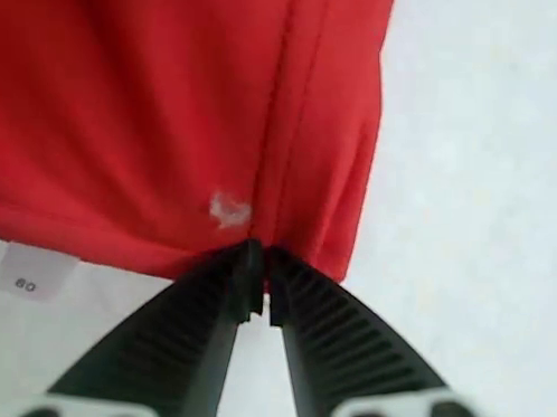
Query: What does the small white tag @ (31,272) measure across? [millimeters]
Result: 16 mm
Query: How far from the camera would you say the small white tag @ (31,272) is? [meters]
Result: 0.130 m
